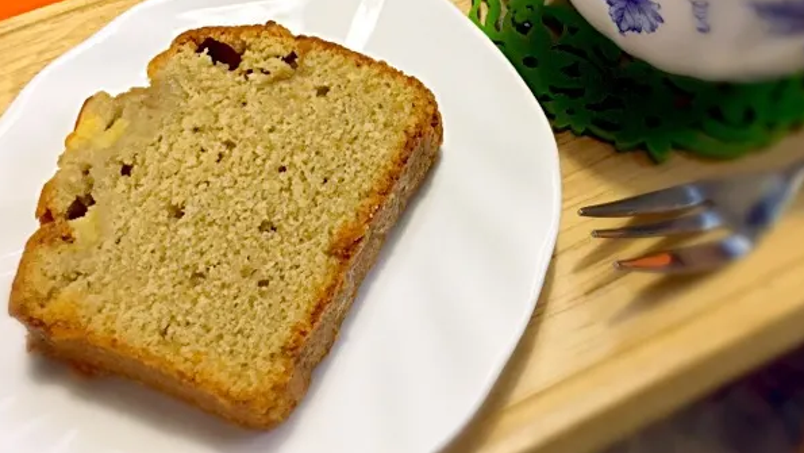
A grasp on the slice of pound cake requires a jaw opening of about 0.08 meters.
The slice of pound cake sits 0.27 meters from the camera.
